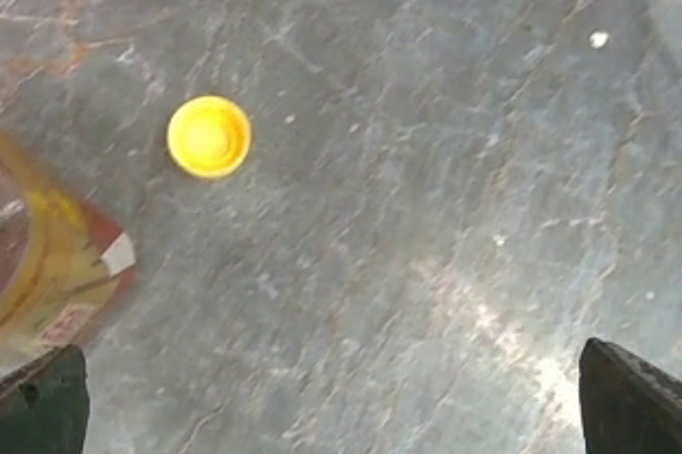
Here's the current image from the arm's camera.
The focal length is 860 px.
Check this for me: is the yellow cap at (x=211, y=132) wider than 10 mm? (yes/no) -> yes
In which horizontal direction must the yellow cap at (x=211, y=132) be translated to be centred in the frame? -> right
